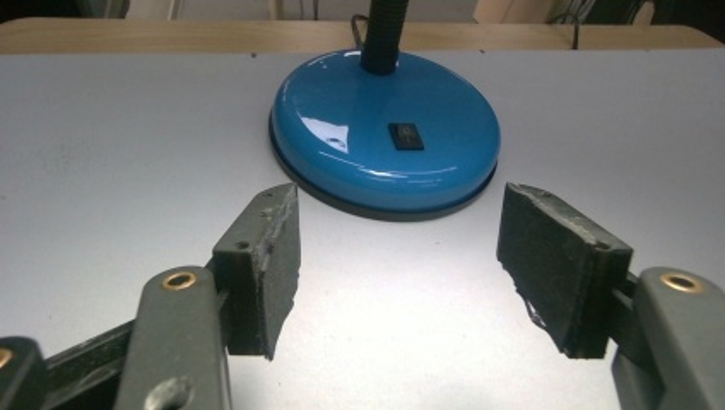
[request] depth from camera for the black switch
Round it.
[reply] 8 in or so.
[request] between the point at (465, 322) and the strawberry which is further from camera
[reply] I can't see the strawberry here.
